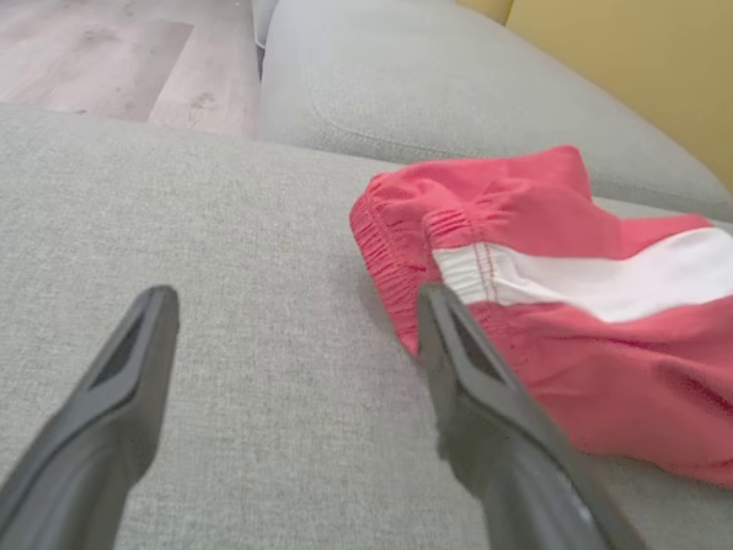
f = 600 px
The point at [396, 538] and the point at [252, 63]: which is further from the camera?
Answer: the point at [252, 63]
depth from camera for the point at [448, 28]
Round it. Write numbers in words.
Answer: one hundred nine centimetres
If I'm looking through this camera, how far away is the point at [154, 361]? Round it. Write numbers in words.
Answer: nine centimetres
Between the point at [154, 361] and the point at [396, 538], how far is it? Round it. Write numbers in words.
Answer: thirteen centimetres
Could you figure out which of the point at [55, 5] and the point at [419, 465] is farther away?
Answer: the point at [55, 5]
Find the depth of the point at [388, 417]. Round it. Write numbers in words.
Answer: twenty-three centimetres
